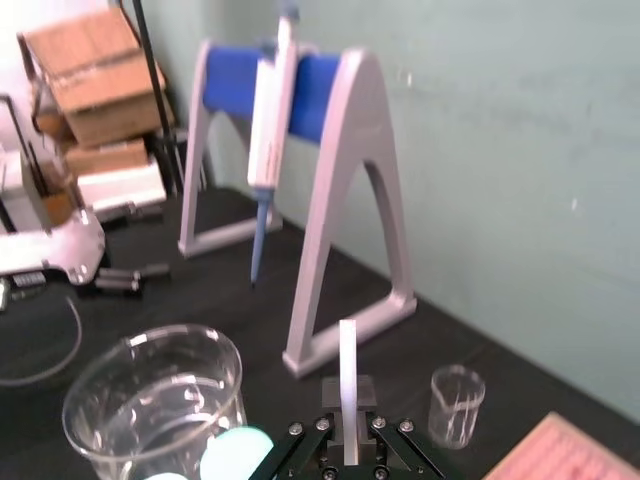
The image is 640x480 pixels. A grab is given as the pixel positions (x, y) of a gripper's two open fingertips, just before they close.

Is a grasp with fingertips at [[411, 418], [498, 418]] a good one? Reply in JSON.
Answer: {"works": true}

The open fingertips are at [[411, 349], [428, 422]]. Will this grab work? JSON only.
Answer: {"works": false, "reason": "finger_hits_object"}

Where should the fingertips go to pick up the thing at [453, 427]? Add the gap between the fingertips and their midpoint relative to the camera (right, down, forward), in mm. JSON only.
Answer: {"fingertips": [[414, 399], [492, 424]], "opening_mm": 60, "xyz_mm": [102, 132, 312]}

